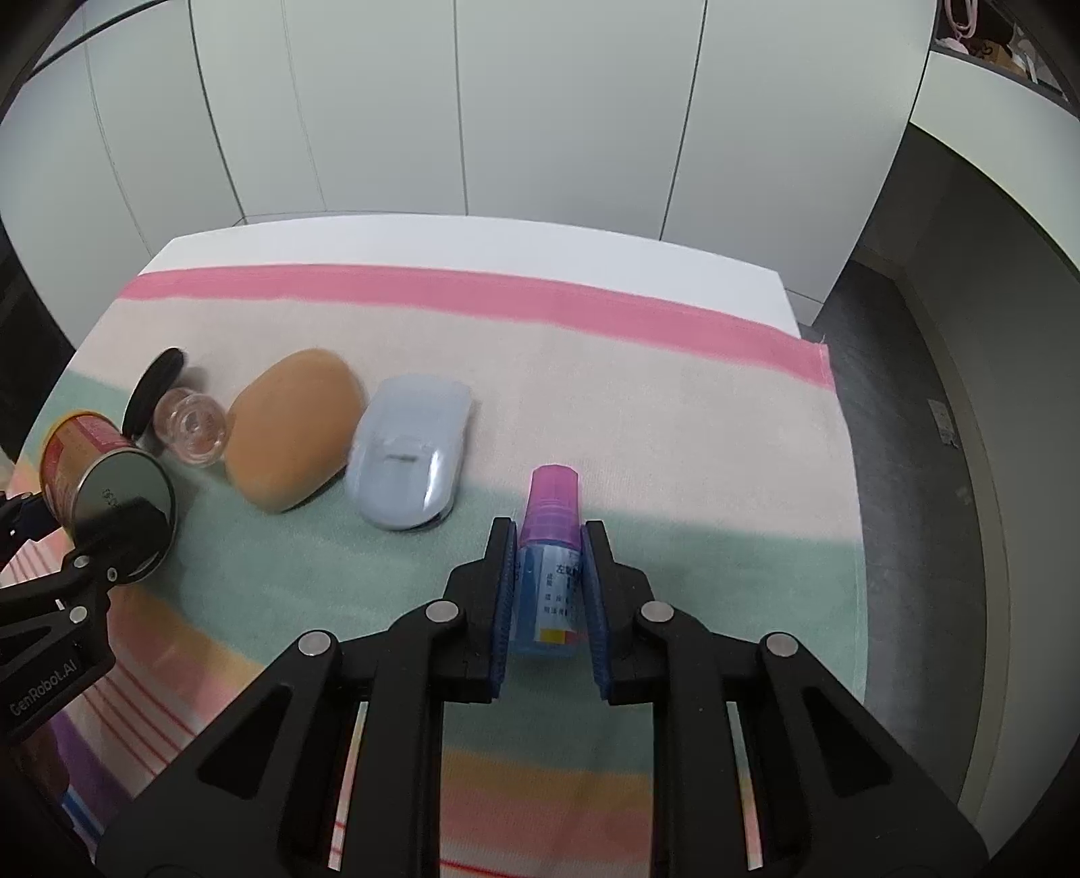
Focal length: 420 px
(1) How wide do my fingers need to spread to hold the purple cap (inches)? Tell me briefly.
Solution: Best guess: 0.6 inches.
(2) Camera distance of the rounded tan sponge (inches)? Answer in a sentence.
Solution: It's about 5.0 inches away.
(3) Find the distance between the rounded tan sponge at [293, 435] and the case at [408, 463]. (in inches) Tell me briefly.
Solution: Approximately 1.8 inches.
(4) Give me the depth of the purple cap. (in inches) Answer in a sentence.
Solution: It's about 4.7 inches away.
